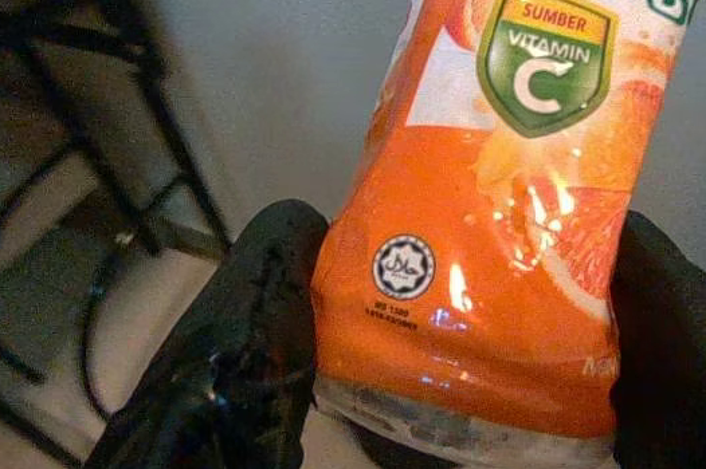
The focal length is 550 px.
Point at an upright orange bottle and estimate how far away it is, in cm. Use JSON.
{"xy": [513, 170], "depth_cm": 7.3}
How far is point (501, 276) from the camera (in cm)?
7.0
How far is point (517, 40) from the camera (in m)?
0.076
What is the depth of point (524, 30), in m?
0.076
